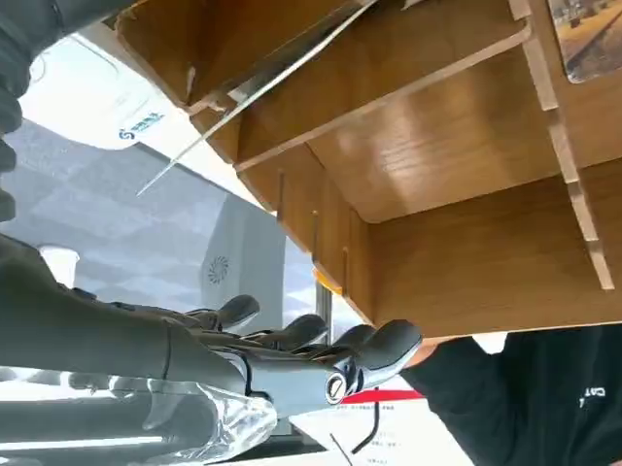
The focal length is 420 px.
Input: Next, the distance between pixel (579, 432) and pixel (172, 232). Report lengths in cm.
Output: Roughly 218.4 centimetres.
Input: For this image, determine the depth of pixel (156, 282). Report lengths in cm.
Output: It's about 338.1 centimetres away.
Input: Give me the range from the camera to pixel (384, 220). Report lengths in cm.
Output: That's 21.9 centimetres.
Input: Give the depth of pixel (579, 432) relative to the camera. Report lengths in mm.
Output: I'd estimate 591 millimetres.
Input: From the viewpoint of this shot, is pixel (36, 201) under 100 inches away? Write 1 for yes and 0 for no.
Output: 1
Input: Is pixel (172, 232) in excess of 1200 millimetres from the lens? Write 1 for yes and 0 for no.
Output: 1
